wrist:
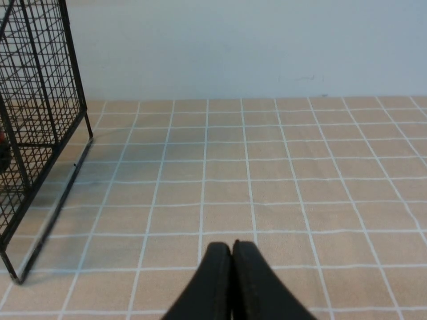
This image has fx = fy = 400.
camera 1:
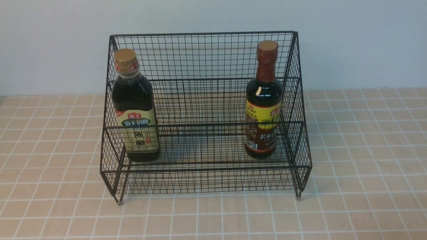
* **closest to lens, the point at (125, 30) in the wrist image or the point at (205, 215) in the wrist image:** point at (205, 215) in the wrist image
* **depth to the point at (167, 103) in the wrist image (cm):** 60
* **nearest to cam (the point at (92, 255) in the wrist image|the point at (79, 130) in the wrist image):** point at (92, 255) in the wrist image
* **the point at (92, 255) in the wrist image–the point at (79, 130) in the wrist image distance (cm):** 23
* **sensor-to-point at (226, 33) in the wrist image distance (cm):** 55
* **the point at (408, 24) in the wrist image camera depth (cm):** 54
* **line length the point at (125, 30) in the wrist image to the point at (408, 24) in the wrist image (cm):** 38
